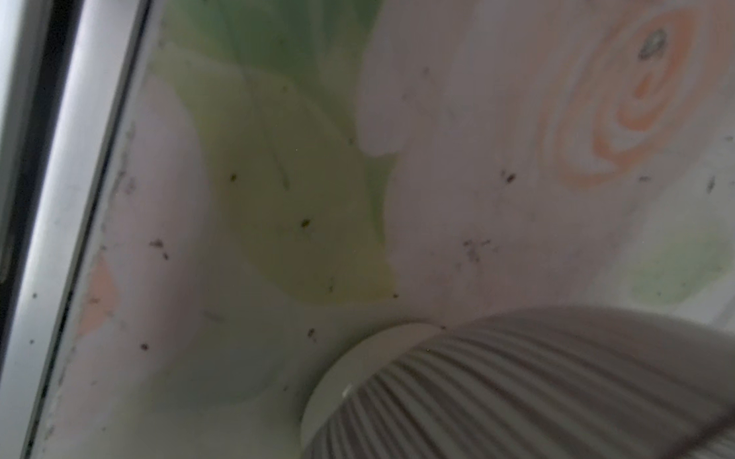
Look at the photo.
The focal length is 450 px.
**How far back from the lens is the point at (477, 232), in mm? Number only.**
112

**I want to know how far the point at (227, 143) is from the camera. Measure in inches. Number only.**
3.0

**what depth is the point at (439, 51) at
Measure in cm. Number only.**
8.9

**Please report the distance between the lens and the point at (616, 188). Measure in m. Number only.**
0.128

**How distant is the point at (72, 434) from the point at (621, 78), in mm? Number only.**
138

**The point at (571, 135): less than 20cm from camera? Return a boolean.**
True

